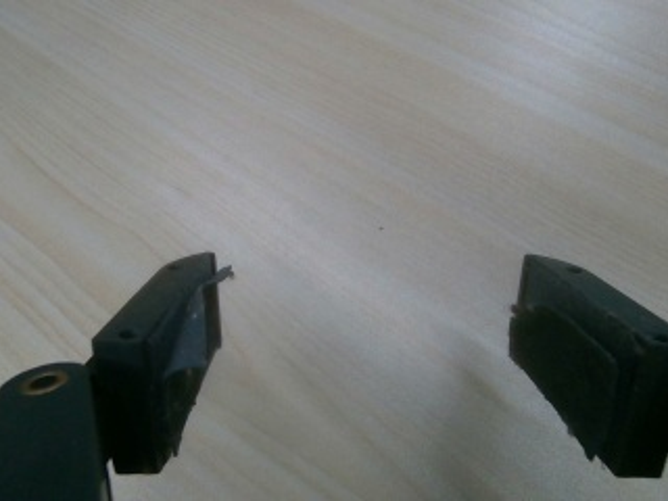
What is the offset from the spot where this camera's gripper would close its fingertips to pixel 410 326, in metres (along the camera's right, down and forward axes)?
(0.015, 0.015, 0.018)

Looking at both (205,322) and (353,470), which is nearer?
(205,322)

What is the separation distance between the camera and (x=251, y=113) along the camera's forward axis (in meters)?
0.167

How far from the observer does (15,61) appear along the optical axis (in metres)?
0.183

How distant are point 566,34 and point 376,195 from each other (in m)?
0.106

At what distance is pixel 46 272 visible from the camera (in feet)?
0.465

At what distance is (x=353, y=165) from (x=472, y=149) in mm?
41

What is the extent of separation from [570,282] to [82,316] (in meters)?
0.131

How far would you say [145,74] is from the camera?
0.178m

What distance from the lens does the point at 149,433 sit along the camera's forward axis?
68mm

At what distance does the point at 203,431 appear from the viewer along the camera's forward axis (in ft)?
0.395

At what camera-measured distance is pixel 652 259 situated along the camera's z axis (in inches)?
5.40

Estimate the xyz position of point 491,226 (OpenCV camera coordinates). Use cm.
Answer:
(5.0, -0.8, 14.4)

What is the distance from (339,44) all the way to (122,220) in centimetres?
10.7

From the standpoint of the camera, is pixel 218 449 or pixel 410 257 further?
pixel 410 257

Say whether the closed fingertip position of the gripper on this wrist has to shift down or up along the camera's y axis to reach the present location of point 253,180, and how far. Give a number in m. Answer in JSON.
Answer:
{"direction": "up", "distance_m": 0.030}

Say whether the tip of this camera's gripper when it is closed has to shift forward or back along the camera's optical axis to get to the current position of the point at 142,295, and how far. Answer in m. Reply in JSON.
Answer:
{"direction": "back", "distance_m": 0.034}

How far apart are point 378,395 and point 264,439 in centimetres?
3.3

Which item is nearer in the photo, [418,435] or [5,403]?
[5,403]

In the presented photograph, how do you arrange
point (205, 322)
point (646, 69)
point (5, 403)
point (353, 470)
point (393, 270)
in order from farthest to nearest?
point (646, 69) → point (393, 270) → point (353, 470) → point (205, 322) → point (5, 403)

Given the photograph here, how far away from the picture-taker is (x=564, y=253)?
139mm

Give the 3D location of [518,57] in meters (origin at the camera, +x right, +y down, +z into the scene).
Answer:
(0.071, -0.074, 0.174)

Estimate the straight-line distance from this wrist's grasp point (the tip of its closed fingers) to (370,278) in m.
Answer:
0.026

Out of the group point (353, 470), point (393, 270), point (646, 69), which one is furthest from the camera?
point (646, 69)

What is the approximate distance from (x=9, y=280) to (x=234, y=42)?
0.397 feet

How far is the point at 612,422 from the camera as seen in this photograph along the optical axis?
67 mm

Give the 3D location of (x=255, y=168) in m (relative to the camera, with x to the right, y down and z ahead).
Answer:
(-0.027, -0.028, 0.156)
